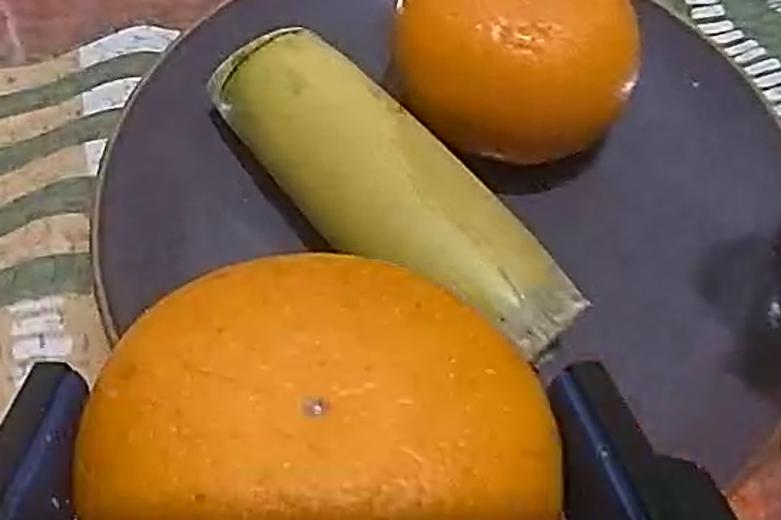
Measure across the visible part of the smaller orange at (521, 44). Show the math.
Physical span: about 6.6 cm
Opposite edges: (397, 3), (635, 83)
Span in the image = sqrt((635 - 397)^2 + (83 - 3)^2) = 251 px
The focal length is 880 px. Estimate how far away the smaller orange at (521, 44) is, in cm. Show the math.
Depth = focal length * physical span / span in the image = 880 * 6.6 / 251 = 23.1 cm
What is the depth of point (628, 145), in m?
0.247
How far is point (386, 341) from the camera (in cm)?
10.0
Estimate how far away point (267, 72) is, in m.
0.224
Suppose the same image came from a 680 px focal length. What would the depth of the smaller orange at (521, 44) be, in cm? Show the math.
Depth = focal length * physical span / span in the image = 680 * 6.6 / 251 = 17.9 cm
